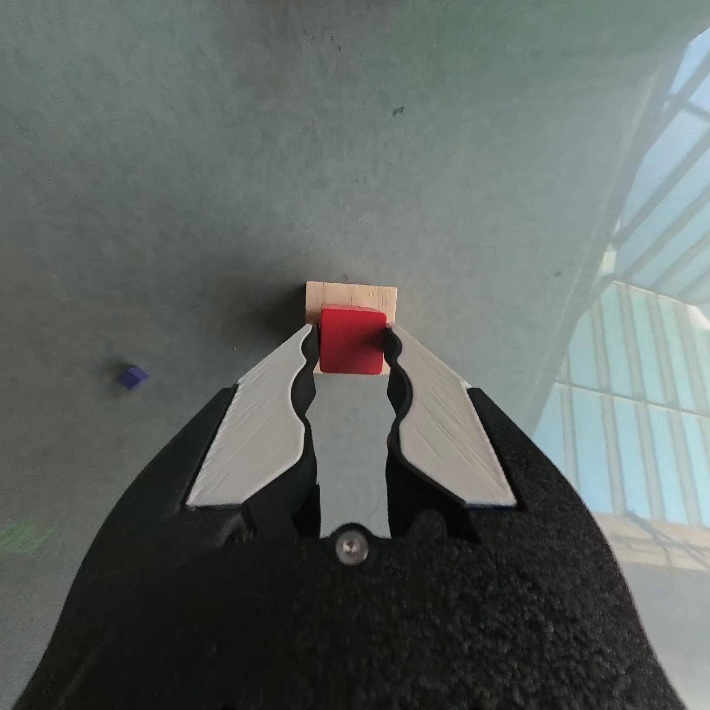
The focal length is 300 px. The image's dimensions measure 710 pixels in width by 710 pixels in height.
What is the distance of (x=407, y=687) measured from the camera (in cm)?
3.8

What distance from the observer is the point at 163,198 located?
0.184 meters

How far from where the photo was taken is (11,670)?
24.2cm

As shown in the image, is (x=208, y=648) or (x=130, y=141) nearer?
(x=208, y=648)

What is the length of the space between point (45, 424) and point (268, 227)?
203 mm

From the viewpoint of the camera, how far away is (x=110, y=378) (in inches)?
7.99

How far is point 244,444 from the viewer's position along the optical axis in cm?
7.5

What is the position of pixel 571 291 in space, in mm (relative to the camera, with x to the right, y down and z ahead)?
(170, -50, 234)

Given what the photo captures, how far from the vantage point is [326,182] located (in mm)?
194

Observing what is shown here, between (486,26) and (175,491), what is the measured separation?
0.290 m

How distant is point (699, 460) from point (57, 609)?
58.4 centimetres

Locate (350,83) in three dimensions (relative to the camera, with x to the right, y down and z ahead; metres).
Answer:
(-0.003, -0.167, 0.183)

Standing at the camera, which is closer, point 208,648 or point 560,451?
point 208,648

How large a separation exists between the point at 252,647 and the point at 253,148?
0.226 meters

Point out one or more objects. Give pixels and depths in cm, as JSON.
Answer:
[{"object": "larger plain wooden cube", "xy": [351, 297], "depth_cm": 16.1}, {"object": "red cube", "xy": [352, 342], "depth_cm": 13.5}]

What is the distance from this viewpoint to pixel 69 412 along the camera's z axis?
0.670ft

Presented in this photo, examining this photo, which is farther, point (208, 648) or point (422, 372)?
point (422, 372)

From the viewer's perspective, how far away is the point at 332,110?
0.608 ft
